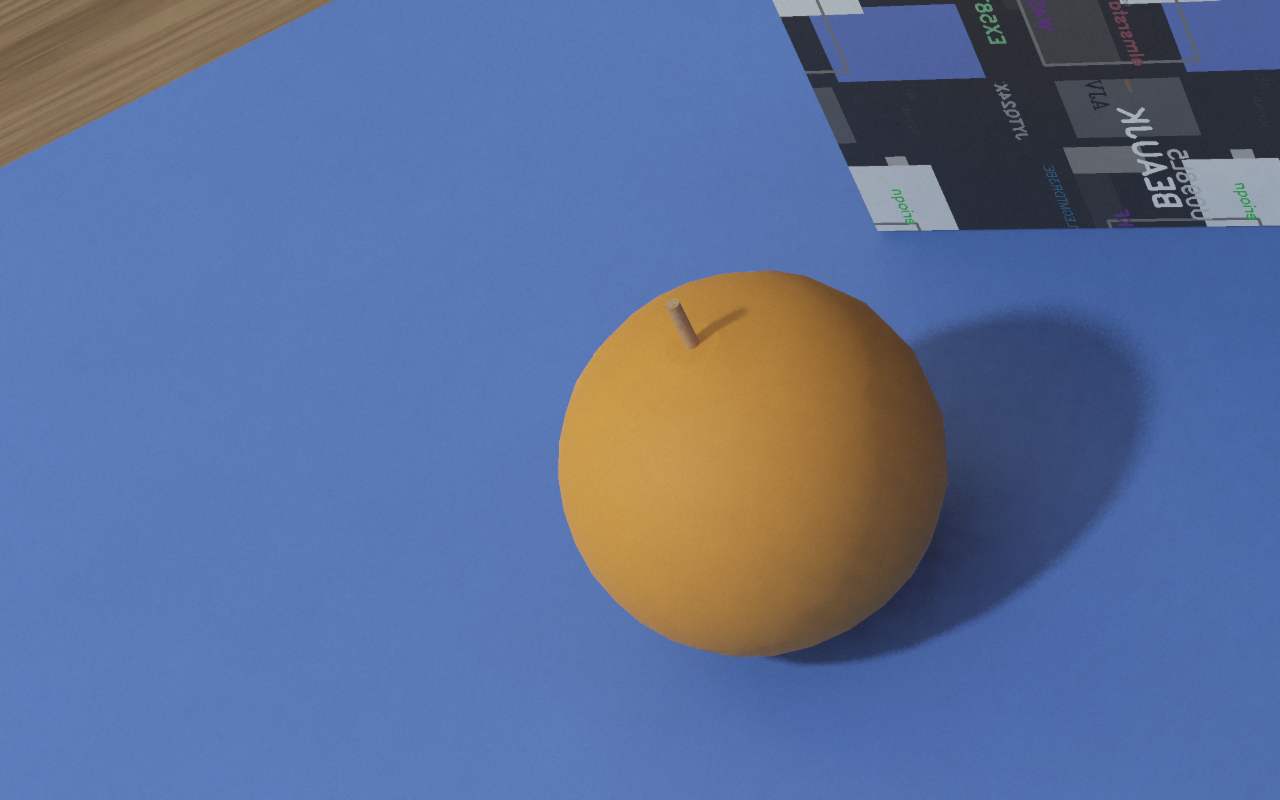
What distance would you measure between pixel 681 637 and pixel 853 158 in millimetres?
116

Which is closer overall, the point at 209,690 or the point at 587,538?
the point at 587,538

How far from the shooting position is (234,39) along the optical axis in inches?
85.48

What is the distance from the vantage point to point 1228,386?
858 millimetres

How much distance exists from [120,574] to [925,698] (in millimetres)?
179

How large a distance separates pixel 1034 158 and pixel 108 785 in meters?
0.208

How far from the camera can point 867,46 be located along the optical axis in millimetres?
877

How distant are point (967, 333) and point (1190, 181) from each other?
0.050m

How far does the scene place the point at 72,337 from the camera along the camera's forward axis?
98.2 cm

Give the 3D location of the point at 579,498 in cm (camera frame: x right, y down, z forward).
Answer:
(-1.0, 1.7, 82.7)

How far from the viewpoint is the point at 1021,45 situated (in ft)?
2.833

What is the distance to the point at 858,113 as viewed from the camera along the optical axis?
0.892 meters

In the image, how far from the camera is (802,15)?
0.876 metres

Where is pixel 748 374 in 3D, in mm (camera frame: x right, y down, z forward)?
(18, -4, 813)

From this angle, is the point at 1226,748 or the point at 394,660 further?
the point at 394,660

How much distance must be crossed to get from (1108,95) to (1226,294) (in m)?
0.043

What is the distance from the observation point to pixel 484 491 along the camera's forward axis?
90.8cm

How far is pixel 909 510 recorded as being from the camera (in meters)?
0.821

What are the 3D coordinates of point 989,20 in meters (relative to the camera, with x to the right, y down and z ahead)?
(0.063, -0.068, 0.861)

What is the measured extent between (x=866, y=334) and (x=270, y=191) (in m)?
0.206
